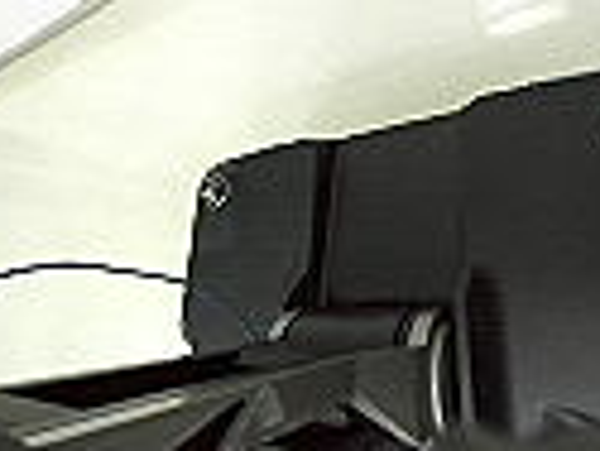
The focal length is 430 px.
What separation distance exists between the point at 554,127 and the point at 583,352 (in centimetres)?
21.4

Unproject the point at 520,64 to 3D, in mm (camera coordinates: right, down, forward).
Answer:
(372, -272, 703)

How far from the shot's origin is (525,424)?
0.364m

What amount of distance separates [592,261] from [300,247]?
0.323 m

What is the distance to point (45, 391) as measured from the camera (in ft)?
0.815

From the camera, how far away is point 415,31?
0.818 m

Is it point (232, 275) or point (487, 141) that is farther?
point (232, 275)

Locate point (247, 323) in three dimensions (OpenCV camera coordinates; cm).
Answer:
(-6.8, 12.8, 57.2)

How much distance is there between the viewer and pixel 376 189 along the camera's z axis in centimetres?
56.0

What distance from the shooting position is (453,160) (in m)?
0.497

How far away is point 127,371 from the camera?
27.7 centimetres

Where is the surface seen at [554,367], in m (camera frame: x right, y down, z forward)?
(0.225, 0.126, 0.366)

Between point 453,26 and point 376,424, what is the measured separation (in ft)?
2.381

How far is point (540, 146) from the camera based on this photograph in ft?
1.345

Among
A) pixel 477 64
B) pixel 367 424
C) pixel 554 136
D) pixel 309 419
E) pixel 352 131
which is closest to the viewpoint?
pixel 309 419

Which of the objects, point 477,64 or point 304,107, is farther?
point 304,107

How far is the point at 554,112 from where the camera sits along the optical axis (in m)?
0.410

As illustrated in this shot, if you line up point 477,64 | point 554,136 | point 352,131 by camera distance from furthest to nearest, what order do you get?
point 352,131, point 477,64, point 554,136

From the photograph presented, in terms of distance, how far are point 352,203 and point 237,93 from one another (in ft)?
1.980

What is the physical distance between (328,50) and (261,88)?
0.185 metres

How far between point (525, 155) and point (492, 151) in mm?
33

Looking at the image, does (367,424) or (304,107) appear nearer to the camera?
(367,424)

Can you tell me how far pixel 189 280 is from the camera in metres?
0.664
